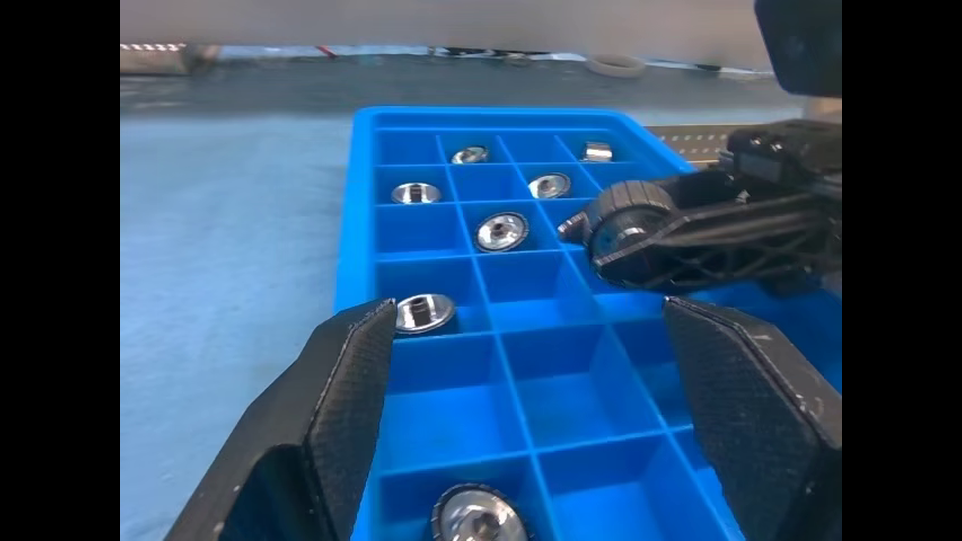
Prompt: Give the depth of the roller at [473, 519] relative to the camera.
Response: 137 millimetres

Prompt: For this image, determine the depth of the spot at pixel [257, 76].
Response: 591 millimetres

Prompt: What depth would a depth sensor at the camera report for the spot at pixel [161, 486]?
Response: 165 millimetres

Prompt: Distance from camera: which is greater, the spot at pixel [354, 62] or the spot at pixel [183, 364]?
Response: The spot at pixel [354, 62]

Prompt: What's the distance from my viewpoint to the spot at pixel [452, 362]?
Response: 193 millimetres

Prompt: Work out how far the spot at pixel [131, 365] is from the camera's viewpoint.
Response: 208 millimetres

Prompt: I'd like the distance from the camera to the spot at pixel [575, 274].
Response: 233 millimetres

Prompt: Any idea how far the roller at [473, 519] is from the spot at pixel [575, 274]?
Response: 133 millimetres

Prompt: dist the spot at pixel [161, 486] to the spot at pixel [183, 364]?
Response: 63 millimetres

